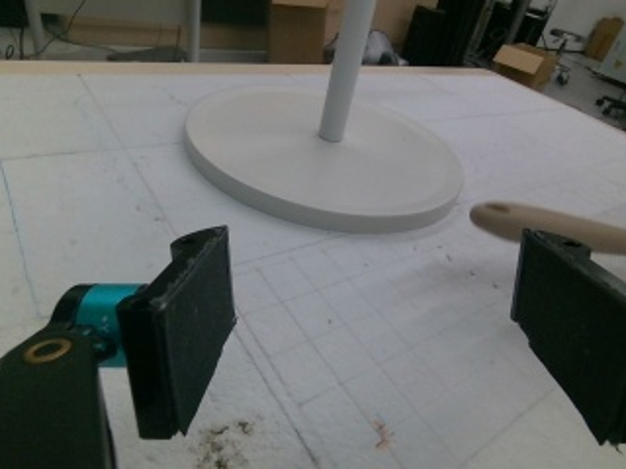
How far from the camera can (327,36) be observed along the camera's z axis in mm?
2567

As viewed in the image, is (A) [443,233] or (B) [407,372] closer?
(B) [407,372]

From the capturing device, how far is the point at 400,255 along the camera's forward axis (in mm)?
242

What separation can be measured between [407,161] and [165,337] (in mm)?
278

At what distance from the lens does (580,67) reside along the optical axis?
414.7 cm

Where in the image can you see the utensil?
[564,229]

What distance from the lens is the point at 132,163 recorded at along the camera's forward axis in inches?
10.54

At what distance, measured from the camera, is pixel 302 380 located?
6.55 inches

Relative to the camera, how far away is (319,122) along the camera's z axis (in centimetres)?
34.6

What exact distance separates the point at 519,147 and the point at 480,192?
5.37 inches

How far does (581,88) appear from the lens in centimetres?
371.2

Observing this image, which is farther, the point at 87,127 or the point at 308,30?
the point at 308,30

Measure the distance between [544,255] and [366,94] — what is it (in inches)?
15.80

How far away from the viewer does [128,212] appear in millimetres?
229

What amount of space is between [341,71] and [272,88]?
117 mm

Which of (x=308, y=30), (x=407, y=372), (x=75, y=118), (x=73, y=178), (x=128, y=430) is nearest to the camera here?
(x=128, y=430)

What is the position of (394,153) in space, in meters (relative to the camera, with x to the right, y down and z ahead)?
(0.063, -0.063, 0.325)

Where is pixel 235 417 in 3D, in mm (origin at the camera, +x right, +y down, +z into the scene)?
(-27, 64, 150)
